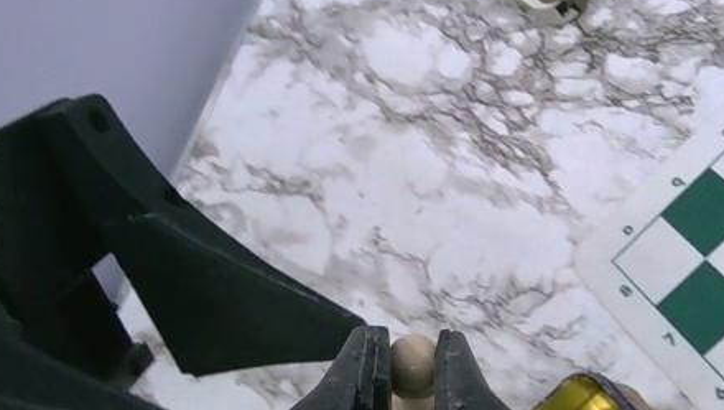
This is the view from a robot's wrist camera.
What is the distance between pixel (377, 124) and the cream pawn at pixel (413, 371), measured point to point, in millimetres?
approximately 430 mm
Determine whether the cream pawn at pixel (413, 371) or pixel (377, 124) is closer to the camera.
the cream pawn at pixel (413, 371)
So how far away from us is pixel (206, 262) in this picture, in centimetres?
approximately 23 cm
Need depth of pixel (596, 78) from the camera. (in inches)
approximately 17 in
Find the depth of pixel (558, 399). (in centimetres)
approximately 34 cm
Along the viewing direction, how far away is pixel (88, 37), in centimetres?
approximately 65 cm
